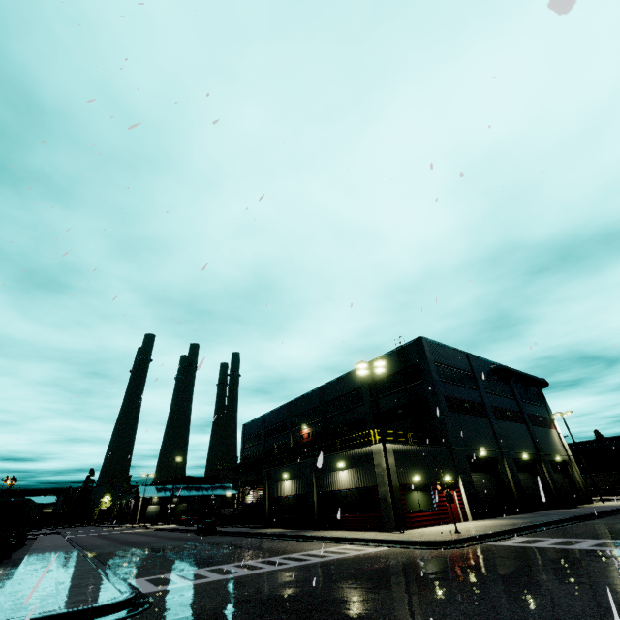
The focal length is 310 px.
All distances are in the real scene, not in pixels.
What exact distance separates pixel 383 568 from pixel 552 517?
60.6 ft

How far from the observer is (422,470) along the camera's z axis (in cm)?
2208

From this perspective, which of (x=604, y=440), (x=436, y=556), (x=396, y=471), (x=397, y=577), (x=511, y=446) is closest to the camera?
(x=397, y=577)

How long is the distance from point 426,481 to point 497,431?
13.0m

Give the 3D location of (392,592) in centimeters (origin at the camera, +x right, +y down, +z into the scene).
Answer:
(199, 677, 743)

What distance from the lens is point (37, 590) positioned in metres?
8.73

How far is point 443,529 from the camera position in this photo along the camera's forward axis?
1800 cm

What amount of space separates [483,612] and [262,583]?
6.22 meters

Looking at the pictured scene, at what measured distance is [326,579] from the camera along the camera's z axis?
909cm

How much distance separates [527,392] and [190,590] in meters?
43.7

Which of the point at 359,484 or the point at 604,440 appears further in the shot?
the point at 604,440

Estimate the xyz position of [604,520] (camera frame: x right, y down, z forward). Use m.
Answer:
(18.96, 13.54, 19.92)

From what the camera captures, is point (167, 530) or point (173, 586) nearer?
point (173, 586)

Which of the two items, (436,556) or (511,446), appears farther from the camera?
(511,446)

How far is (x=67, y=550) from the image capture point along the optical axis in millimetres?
19828

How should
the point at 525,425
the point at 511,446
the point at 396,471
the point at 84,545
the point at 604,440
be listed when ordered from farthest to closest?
the point at 604,440
the point at 525,425
the point at 511,446
the point at 84,545
the point at 396,471

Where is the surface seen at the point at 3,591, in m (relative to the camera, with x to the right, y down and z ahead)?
(-8.79, 8.07, 8.89)

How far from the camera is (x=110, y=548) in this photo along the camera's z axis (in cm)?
2245

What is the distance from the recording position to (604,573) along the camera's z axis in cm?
782

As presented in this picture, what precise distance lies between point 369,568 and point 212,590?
5.02m

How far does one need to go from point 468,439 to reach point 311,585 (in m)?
23.4

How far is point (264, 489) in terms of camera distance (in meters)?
30.9

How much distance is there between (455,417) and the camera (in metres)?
27.5
